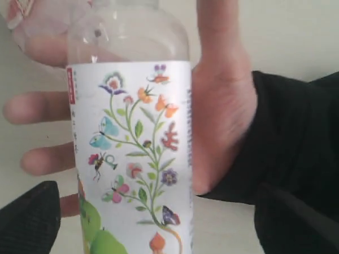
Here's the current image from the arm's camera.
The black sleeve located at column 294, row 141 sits 9.0 cm from the gripper's fingertips.
